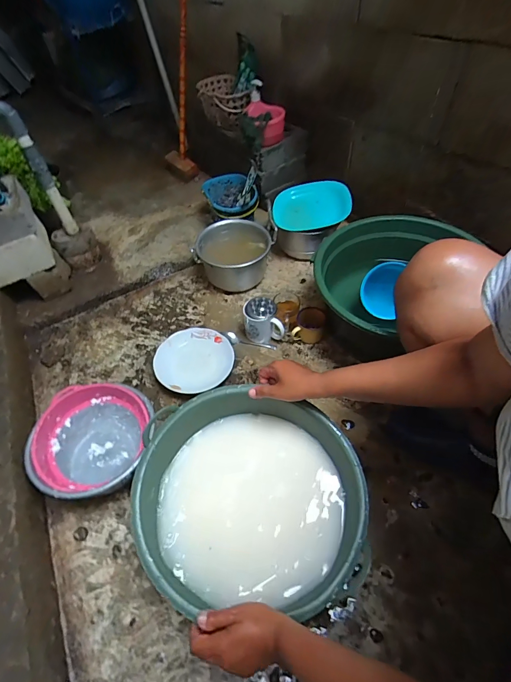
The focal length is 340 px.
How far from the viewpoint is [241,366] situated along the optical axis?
0.87 metres

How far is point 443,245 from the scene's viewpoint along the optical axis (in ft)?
1.63

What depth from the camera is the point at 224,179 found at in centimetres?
120.7

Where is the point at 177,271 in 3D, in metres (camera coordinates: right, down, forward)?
(-0.248, -0.218, 1.086)

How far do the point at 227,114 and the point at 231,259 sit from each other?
0.55m

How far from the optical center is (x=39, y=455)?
0.63 metres

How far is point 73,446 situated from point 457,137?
3.542ft

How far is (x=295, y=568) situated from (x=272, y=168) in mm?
1105

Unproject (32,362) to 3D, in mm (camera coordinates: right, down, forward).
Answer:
(-601, 58, 916)

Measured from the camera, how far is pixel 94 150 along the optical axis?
1711 millimetres

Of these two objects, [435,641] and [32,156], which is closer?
[435,641]

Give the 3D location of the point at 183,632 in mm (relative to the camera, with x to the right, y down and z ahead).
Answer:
(-117, 469, 548)

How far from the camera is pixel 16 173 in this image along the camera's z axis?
0.97m

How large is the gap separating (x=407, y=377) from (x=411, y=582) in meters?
0.39

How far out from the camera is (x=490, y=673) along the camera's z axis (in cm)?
51.3

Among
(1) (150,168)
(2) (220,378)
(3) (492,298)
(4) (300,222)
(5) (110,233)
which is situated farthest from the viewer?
(1) (150,168)

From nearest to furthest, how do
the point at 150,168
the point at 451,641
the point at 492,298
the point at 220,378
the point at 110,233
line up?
1. the point at 492,298
2. the point at 451,641
3. the point at 220,378
4. the point at 110,233
5. the point at 150,168

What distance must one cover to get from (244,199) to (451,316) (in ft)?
2.51

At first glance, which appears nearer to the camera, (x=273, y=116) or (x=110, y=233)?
(x=273, y=116)

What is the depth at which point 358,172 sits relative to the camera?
104.3cm

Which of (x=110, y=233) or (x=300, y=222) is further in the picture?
(x=110, y=233)

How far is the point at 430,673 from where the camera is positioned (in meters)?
0.51

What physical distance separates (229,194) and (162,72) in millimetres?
797
